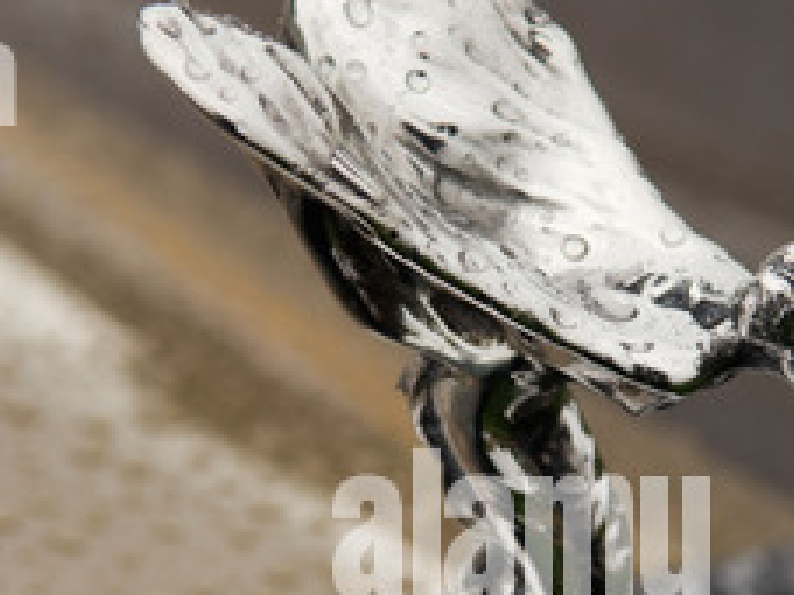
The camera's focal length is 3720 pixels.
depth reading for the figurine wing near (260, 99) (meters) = 0.348
